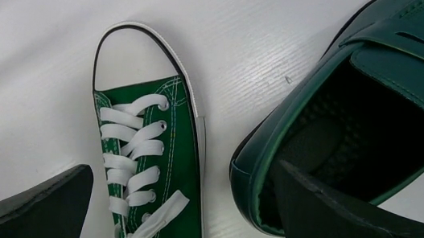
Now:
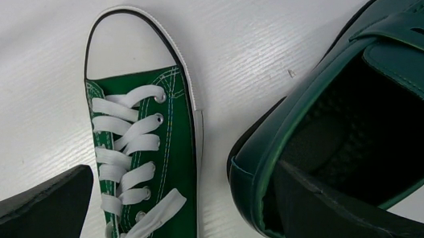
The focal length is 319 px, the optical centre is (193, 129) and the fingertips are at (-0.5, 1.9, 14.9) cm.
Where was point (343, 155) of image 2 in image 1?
[339, 156]
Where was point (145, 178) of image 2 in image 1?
[150, 181]
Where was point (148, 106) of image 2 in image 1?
[152, 114]
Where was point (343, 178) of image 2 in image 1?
[340, 178]
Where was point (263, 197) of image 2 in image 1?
[259, 194]
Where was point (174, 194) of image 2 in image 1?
[178, 195]
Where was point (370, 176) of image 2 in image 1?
[366, 175]
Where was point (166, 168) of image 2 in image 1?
[170, 172]
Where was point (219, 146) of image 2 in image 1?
[221, 151]
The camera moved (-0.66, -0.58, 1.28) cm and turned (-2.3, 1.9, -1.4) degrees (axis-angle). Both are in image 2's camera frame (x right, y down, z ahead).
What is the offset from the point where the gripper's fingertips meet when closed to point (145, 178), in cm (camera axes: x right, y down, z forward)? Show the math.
Same point in image 1: (150, 181)
Lens distortion: small, but the shift is too small to rely on once the turn is undone
Estimated depth ≈ 21.4 cm
Right of the camera = (x - centre x) × depth / focal length = (145 - 193) × 21.4 / 319 = -3.2 cm
Down from the camera = (y - centre y) × depth / focal length = (178 - 129) × 21.4 / 319 = 3.3 cm
From the fingertips = (right, down, depth) - fingertips = (-3.2, 3.3, 21.4) - (-0.5, 1.9, 14.9) = (-2.7, 1.4, 6.5) cm
Between the fingers? no
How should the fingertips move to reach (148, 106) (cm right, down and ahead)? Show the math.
Same point in image 1: (152, 114)
Lens distortion: small
With the camera's turn undone = (152, 114) rotated by (2.3, -1.9, 1.4) degrees = (142, 100)
Disparity in x = 142 - 148 = -6 px, too small to triangulate
Estimated depth ≈ 22.8 cm
Right of the camera = (x - centre x) × depth / focal length = (148 - 193) × 22.8 / 319 = -3.2 cm
Down from the camera = (y - centre y) × depth / focal length = (106 - 129) × 22.8 / 319 = -1.6 cm
From the fingertips = (right, down, depth) - fingertips = (-3.2, -1.6, 22.8) - (-0.5, 1.9, 14.9) = (-2.7, -3.5, 7.9) cm
Between the fingers? no
